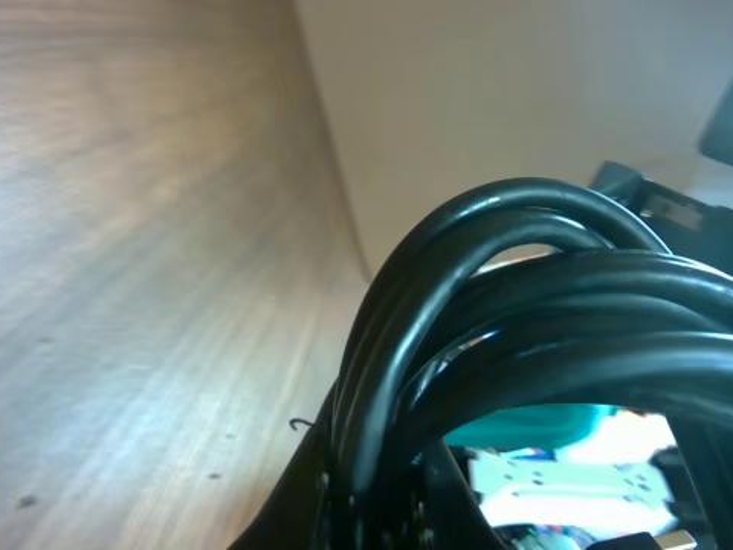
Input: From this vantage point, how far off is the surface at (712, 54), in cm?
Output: 74.9cm.
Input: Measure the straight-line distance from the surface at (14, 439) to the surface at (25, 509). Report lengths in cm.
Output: 3.1cm.
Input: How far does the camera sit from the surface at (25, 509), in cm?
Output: 21.4cm.
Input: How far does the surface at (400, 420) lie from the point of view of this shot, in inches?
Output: 3.2in.
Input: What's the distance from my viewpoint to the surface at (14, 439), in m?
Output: 0.214m.
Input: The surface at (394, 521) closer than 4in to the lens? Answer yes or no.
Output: Yes.
